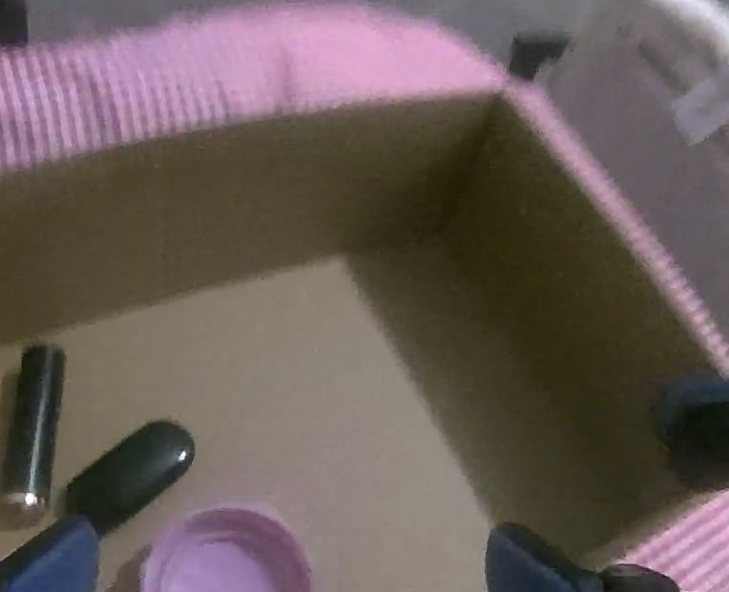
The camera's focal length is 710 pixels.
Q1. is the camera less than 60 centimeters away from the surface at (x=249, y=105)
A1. Yes.

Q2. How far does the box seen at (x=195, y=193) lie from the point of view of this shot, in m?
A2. About 0.322 meters.

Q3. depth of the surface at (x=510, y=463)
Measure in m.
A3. About 0.355 meters.

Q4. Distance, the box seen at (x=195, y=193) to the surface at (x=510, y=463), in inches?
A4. About 8.1 inches.

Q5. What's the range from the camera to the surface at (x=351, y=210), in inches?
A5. About 15.2 inches.

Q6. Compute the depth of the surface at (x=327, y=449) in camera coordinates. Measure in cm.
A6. About 33.4 centimeters.

